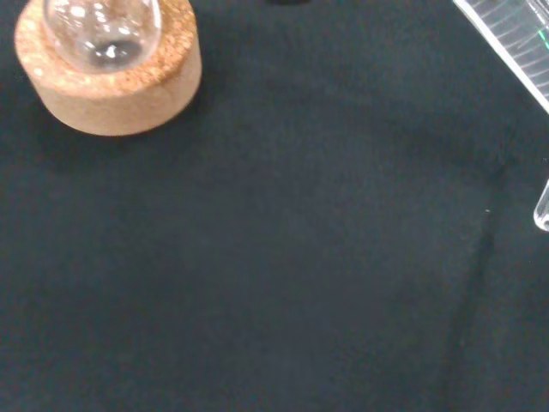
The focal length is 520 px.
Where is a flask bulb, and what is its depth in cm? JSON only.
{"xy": [103, 29], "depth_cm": 22.9}
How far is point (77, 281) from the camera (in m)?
0.213
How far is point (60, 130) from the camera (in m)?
0.245
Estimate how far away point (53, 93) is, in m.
0.222
